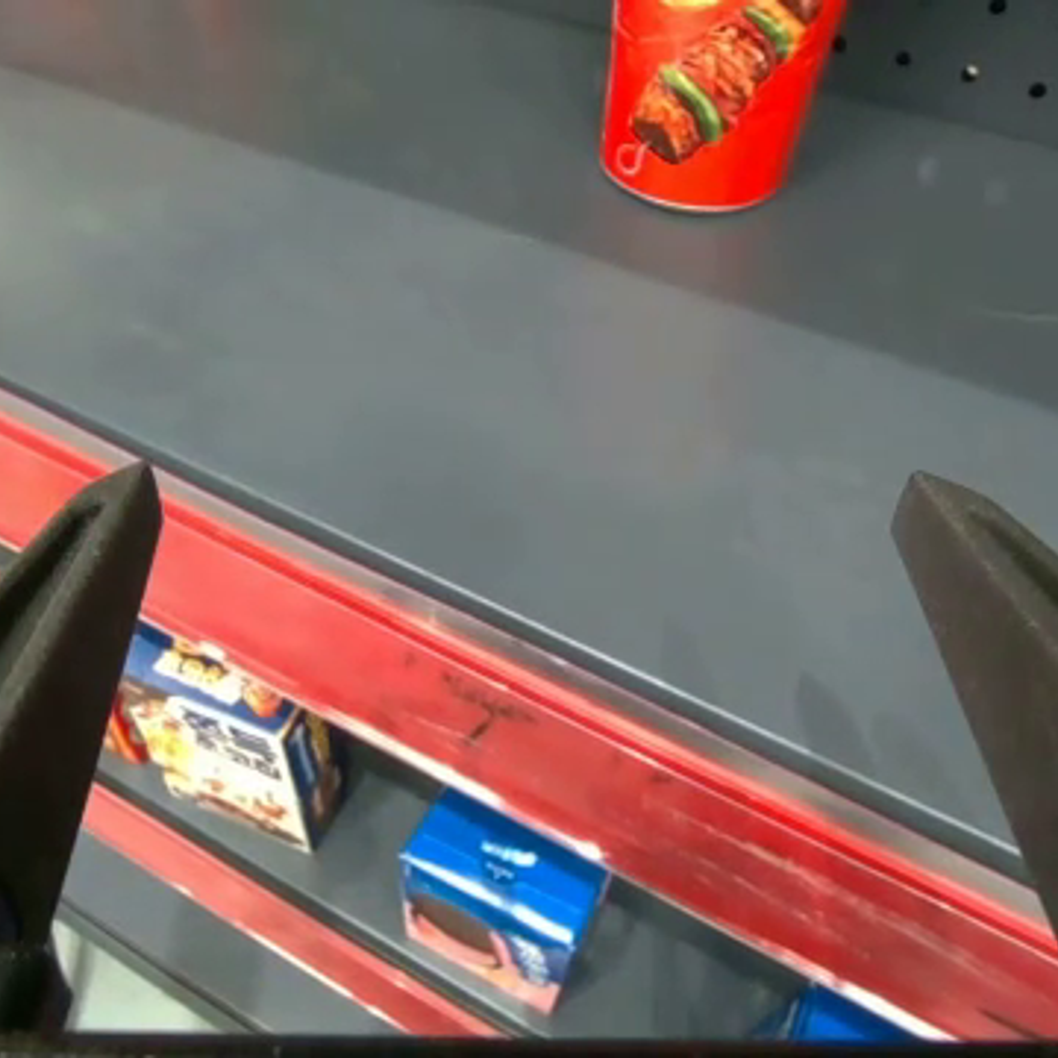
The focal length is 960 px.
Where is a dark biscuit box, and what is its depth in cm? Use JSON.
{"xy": [506, 891], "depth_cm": 45.7}
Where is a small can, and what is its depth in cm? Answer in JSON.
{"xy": [715, 69], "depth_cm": 31.7}
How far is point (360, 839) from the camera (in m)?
0.583
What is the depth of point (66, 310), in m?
0.320
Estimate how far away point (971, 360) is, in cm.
33.1
